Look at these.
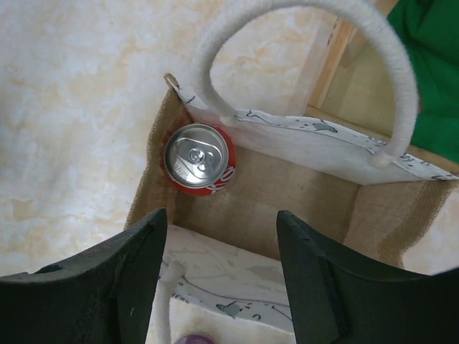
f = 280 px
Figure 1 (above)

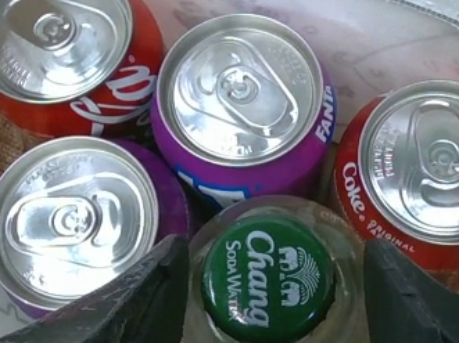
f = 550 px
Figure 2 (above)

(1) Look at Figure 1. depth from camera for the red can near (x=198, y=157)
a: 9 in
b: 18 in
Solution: a
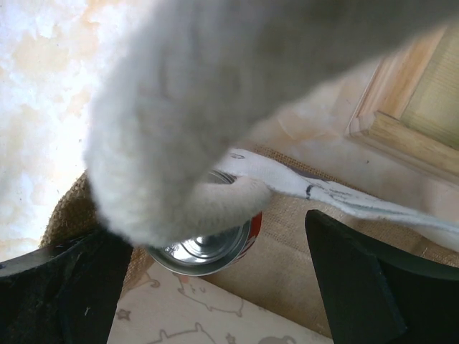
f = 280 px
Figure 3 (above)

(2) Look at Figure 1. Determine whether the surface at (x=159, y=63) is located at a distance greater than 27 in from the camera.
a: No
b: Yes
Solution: a
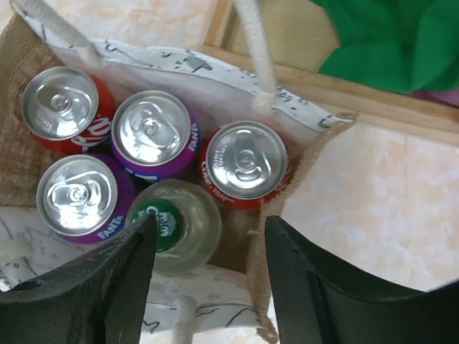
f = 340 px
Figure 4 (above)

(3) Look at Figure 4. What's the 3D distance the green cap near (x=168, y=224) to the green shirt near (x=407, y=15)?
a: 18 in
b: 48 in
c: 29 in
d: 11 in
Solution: d
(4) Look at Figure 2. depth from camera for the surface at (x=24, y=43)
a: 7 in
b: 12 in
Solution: a
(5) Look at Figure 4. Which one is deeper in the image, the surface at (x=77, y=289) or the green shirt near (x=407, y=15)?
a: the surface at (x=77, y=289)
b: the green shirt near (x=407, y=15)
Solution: b
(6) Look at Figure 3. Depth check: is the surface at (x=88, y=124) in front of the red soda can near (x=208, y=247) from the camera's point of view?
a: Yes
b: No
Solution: b
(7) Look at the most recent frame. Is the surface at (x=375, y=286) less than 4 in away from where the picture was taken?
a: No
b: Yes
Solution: b
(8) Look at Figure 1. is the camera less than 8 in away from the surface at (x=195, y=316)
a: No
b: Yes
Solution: a
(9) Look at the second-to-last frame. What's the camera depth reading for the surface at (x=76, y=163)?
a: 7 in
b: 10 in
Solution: b
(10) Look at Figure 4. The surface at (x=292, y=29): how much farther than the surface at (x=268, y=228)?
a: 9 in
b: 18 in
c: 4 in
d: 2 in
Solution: a
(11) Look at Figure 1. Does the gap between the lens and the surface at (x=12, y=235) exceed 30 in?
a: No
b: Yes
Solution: a
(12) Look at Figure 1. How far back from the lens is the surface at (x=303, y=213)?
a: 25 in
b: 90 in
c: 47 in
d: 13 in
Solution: d
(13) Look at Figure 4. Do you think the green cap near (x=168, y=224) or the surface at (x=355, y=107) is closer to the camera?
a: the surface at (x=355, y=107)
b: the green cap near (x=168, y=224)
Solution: b
